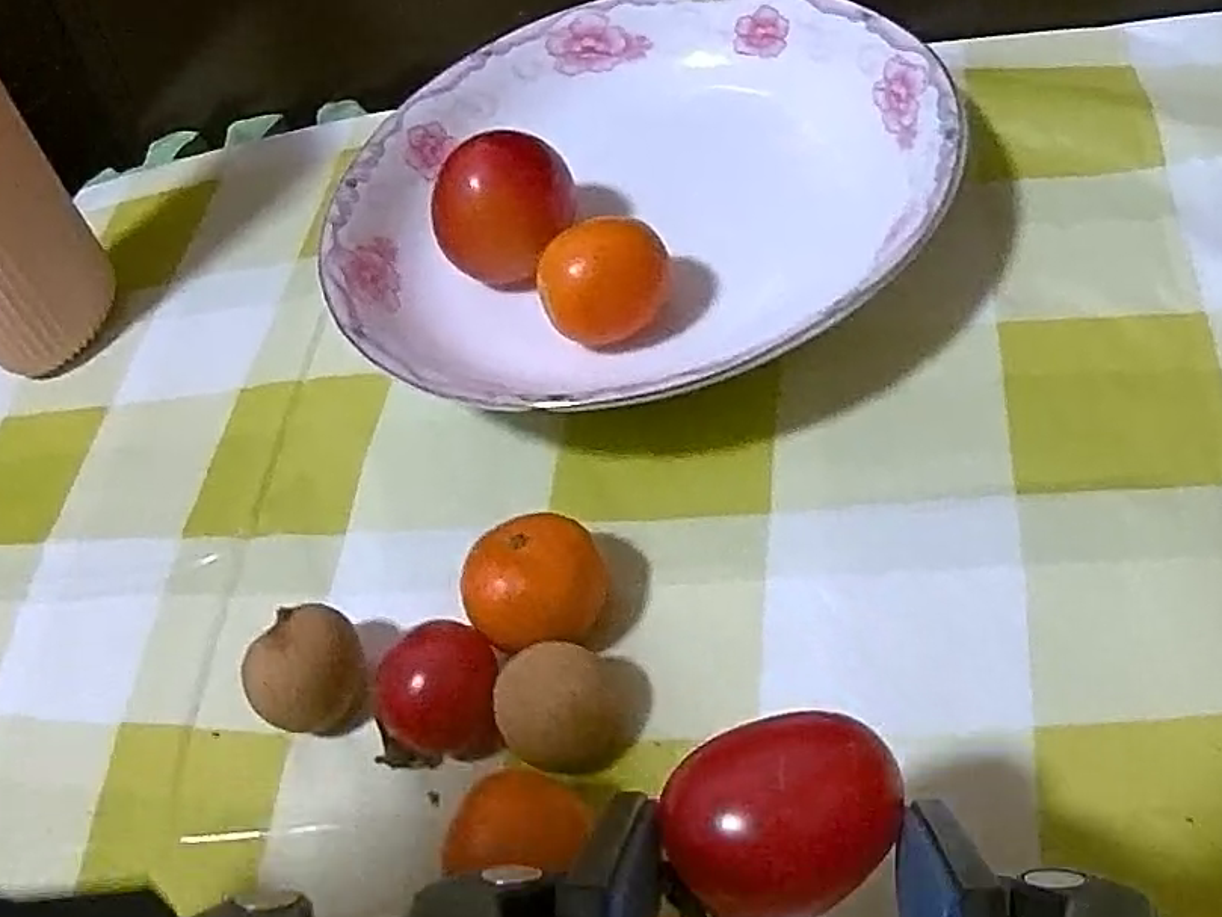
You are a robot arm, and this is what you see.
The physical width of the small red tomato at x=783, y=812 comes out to 1.2 inches.
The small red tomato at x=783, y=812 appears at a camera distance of 5.4 inches.
